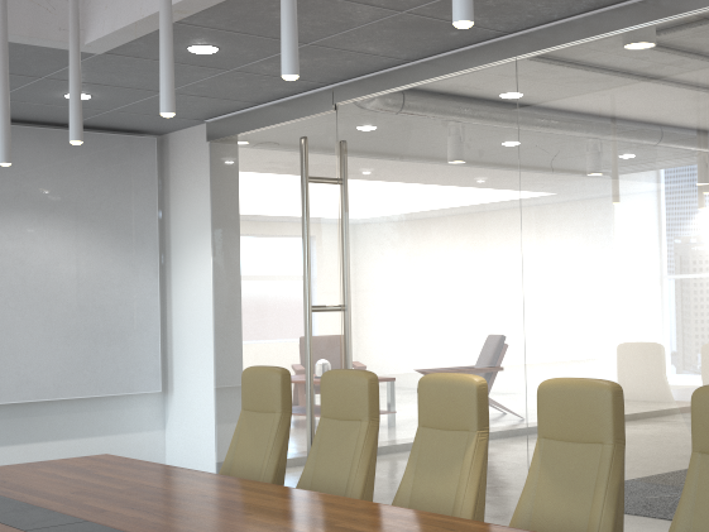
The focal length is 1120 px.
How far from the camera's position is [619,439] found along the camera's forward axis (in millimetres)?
4453

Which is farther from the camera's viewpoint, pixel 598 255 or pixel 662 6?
pixel 598 255

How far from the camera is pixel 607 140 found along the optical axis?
22.0ft

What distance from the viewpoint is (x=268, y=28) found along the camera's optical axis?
713cm

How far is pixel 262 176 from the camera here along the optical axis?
32.1 ft

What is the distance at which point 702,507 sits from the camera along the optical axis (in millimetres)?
4017

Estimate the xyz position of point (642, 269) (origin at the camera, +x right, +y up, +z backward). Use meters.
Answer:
(1.70, -0.02, -6.50)

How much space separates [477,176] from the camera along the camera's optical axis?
7.63 metres

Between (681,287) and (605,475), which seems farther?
(681,287)

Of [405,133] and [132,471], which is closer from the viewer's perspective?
[132,471]

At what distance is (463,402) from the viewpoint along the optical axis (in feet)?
16.8

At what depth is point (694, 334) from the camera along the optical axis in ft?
20.3

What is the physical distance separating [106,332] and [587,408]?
6972mm

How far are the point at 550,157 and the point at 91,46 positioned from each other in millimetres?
3088

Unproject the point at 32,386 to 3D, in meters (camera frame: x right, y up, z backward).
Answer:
(-2.86, -1.07, -10.24)

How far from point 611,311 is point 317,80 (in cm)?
325

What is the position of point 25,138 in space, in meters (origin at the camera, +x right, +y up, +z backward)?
(-2.93, 1.14, -10.32)

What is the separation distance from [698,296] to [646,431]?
88 cm

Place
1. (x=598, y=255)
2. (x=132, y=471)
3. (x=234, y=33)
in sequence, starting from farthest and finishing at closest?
(x=234, y=33)
(x=598, y=255)
(x=132, y=471)

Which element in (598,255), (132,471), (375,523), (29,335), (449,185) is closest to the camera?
(375,523)

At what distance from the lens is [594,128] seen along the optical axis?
6798 mm

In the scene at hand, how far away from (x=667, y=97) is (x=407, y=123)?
2349 mm

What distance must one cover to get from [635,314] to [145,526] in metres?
3.32
